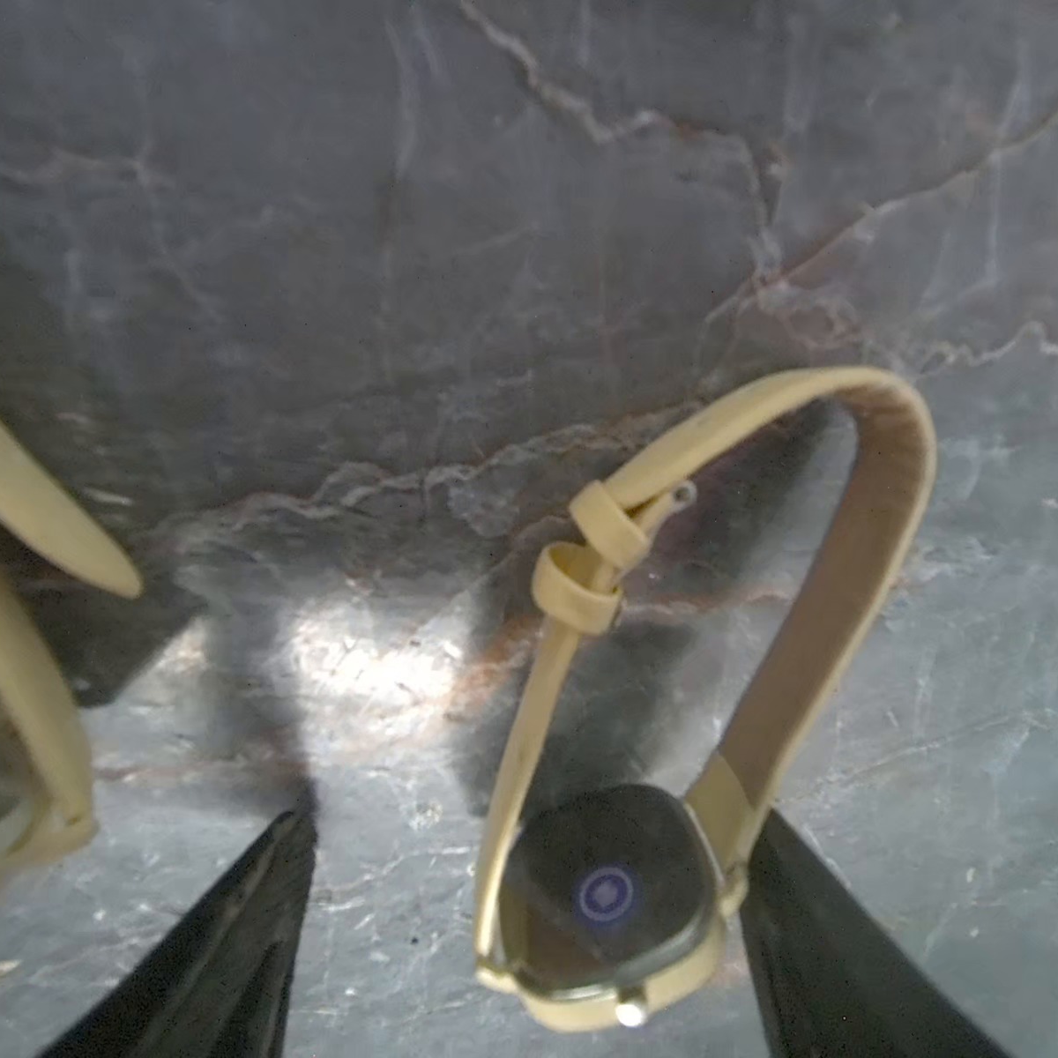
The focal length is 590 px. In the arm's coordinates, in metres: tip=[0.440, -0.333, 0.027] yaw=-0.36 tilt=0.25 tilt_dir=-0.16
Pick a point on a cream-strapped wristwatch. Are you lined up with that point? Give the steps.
Cream-strapped wristwatch: pixel (604, 901)
Spot straight below the gripper: (522, 846)
Error right in the picture: about 0.010 m
Error up in the picture: about -0.001 m
Picture right, in the arm's axes = (cos(yaw), sin(yaw)) = (cos(-0.36), sin(-0.36)) = (0.936, -0.352)
Picture up, in the arm's axes = (-sin(yaw), cos(yaw)) = (0.352, 0.936)
Move = error right * picture right + error up * picture up = 0.010 * (0.936, -0.352) + (-0.001) * (0.352, 0.936) = (0.009, -0.004) m
New position = tip + move = (0.440, -0.333) + (0.009, -0.004) = (0.449, -0.337) m
Length of the move = sqrt(0.009^2 + (-0.004)^2) = 0.010 m
Lined up (within 0.02 m)? 0.010 < 0.02, so yes
